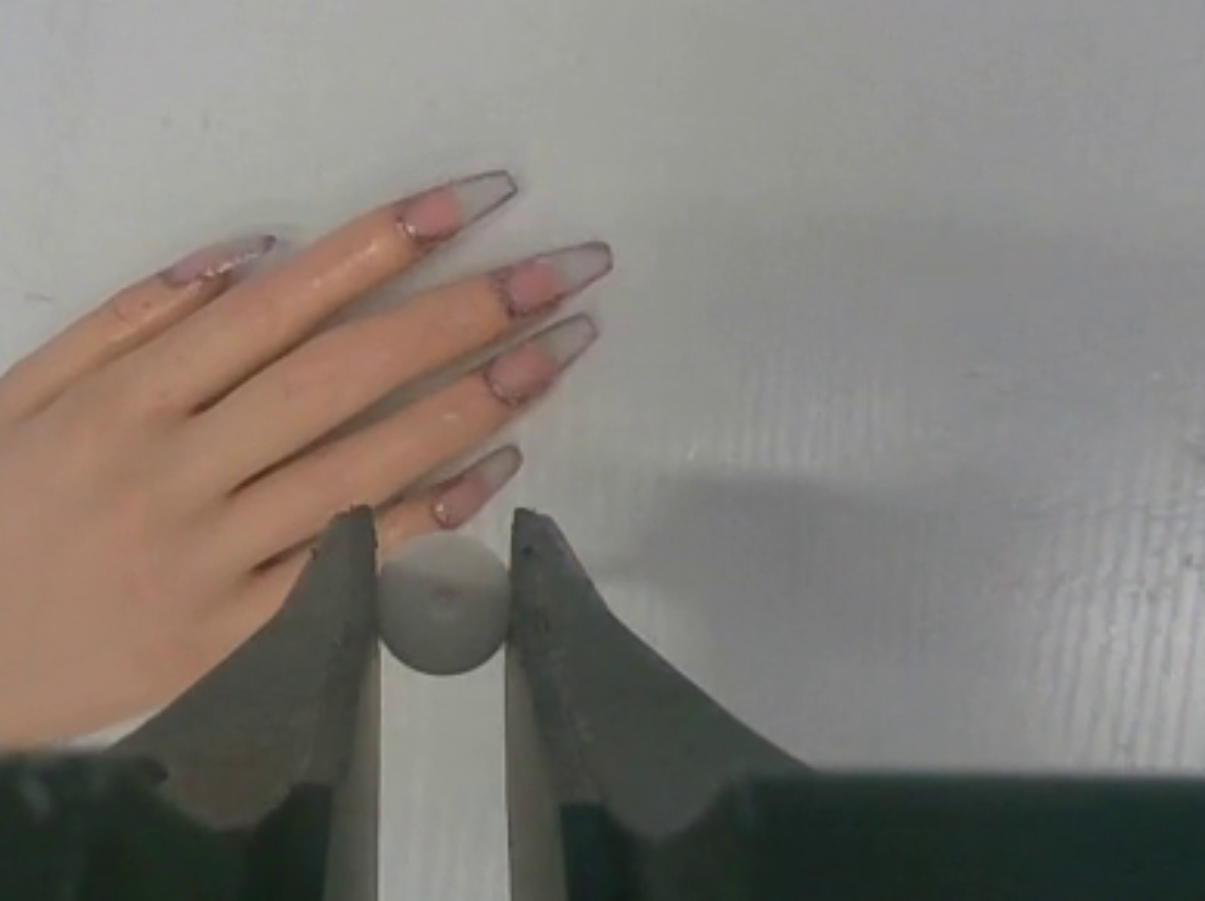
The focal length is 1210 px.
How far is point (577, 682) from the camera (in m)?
0.09
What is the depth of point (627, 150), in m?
0.24
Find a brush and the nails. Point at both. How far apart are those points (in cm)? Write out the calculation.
Brush: pixel (444, 614), depth ≈ 12.3 cm
Nails: pixel (521, 292), depth ≈ 23.7 cm
Gap in the image plane ≈ 4.5 cm
Depth gap = 23.7 - 12.3 = 11.4 cm
Total distance = sqrt(gap in the image plane^2 + depth gap^2) = sqrt(4.5^2 + 11.4^2) = 12.3 cm
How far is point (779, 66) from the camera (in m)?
0.23
